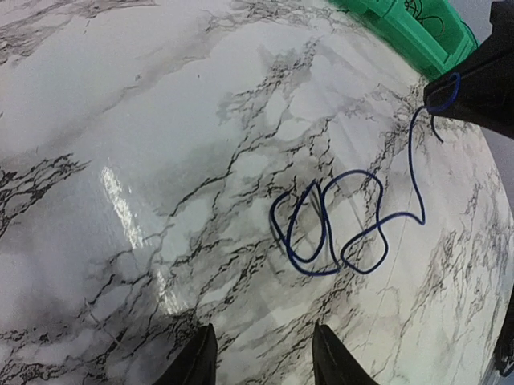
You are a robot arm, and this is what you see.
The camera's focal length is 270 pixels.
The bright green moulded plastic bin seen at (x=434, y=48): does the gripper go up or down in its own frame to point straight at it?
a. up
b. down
a
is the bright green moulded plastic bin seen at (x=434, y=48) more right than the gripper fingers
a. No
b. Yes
b
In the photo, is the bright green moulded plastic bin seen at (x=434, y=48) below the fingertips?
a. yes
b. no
b
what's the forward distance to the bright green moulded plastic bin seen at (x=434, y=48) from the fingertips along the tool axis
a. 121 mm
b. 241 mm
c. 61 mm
b
